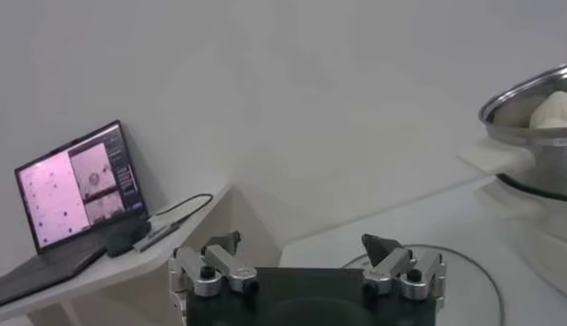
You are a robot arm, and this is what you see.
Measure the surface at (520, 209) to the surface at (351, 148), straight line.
Roughly 41.7 centimetres
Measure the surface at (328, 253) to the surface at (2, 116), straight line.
Roughly 97.3 centimetres
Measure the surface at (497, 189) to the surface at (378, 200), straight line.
Roughly 37.0 centimetres
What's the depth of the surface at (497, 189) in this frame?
Roughly 37.5 centimetres
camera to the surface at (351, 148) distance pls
Roughly 72.6 centimetres
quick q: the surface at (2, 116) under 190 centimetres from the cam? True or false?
True
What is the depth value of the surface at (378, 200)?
Roughly 73.9 centimetres
